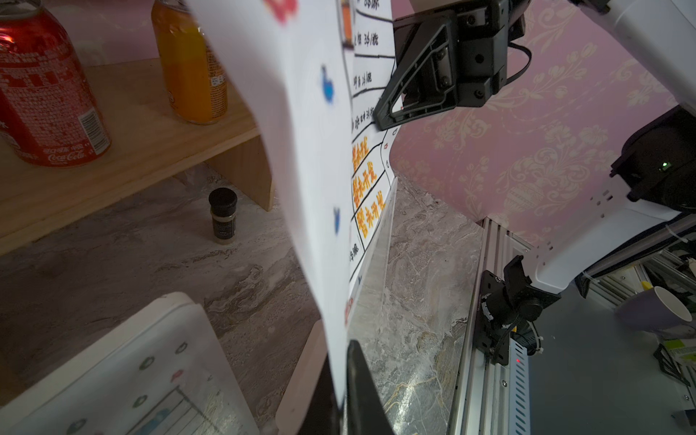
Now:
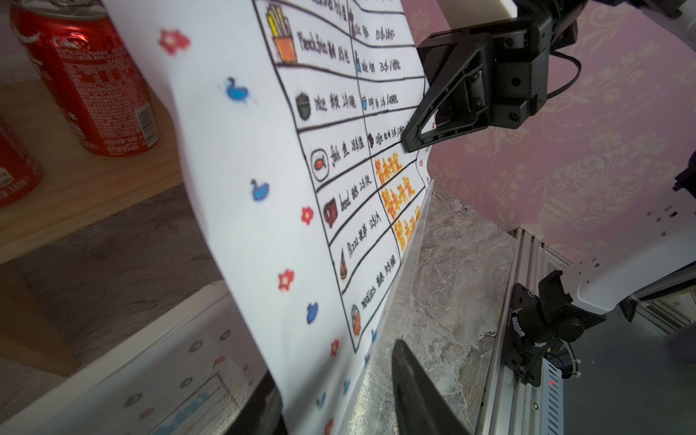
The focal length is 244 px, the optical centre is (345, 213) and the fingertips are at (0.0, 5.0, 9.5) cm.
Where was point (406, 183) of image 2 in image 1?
[370, 168]
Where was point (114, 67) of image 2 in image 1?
[48, 70]
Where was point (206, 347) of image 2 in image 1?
[158, 363]
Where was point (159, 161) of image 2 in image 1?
[111, 169]
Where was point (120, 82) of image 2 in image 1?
[56, 86]
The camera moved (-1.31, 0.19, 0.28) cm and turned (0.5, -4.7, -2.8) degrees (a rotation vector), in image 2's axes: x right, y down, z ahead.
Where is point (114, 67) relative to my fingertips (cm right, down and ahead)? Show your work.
In image 1: (48, 70)
Lens distortion: small, but non-square pixels can throw off triangulation
Depth by eye ≈ 19.0 cm
Right of the camera ≈ -18.0 cm
Down from the camera ≈ -10.7 cm
From the fingertips = (right, down, depth) - fingertips = (-18.0, -10.7, 19.0) - (0.0, 5.0, 9.5) = (-18.0, -15.7, 9.5) cm
If I closed now, would that point be between the fingertips? no
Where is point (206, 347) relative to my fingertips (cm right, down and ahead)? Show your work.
In image 1: (158, 363)
Lens distortion: small
Without the rotation = (158, 363) rotated by (-0.5, 4.7, 2.8) degrees = (181, 349)
Disparity in x = 181 - 206 = -25 px
Pixels from centre = 181 - 345 = -164 px
Depth = (focal length × move right - pixels from centre × move ahead) / disparity = (244 × (-1.31) - (-164) × 0.28) / (-25) = (-319.64 - (-45.92)) / (-25) = -273.72 / (-25) = 10.9 cm
Right of the camera ≈ -6.2 cm
Down from the camera ≈ 5.6 cm
From the fingertips = (right, down, depth) - fingertips = (-6.2, 5.6, 10.9) - (0.0, 5.0, 9.5) = (-6.2, 0.6, 1.4) cm
If I closed now, would that point be between the fingertips? no
